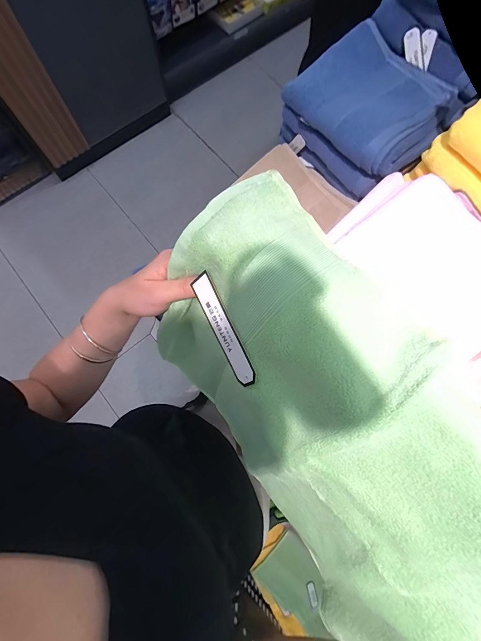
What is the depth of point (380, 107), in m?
0.443
